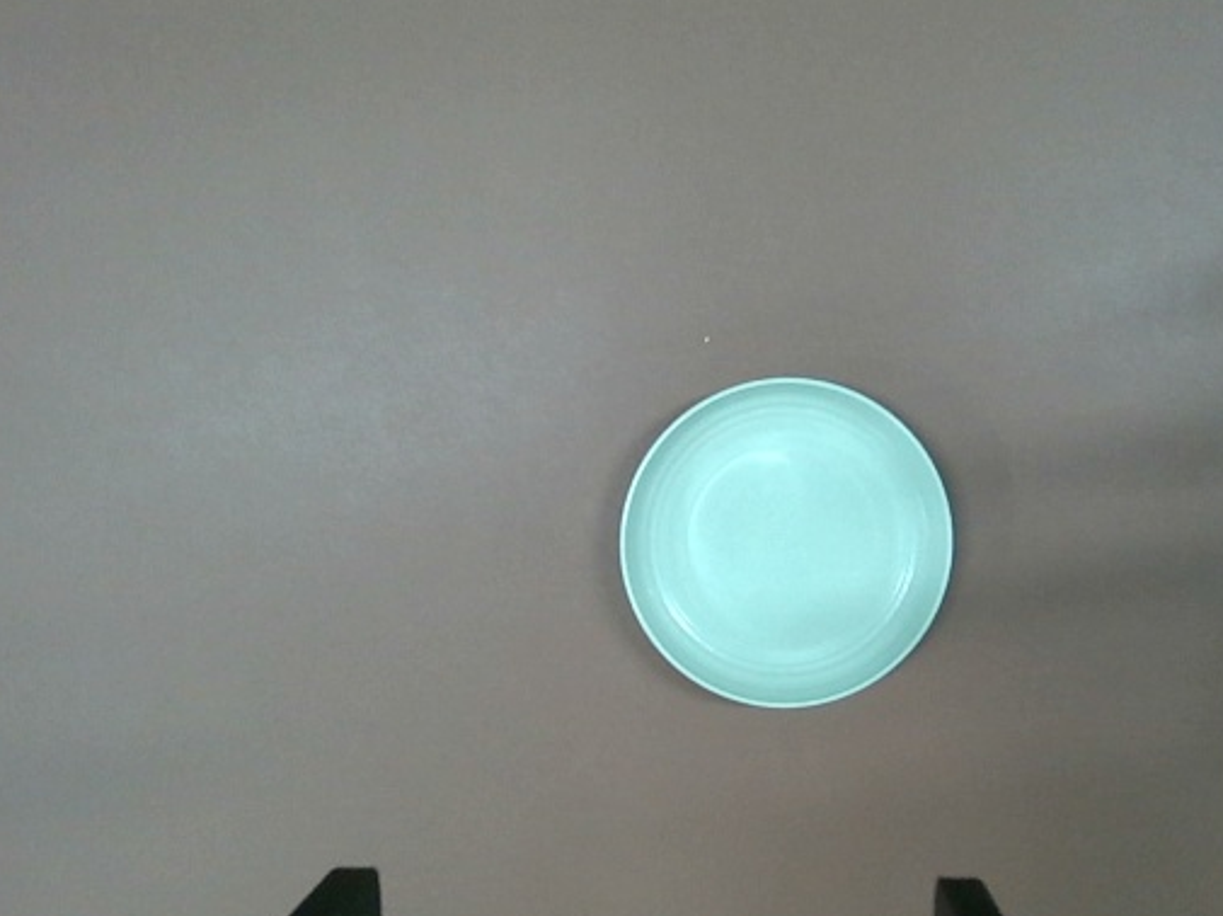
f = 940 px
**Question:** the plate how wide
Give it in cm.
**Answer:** Approximately 18.8 centimetres

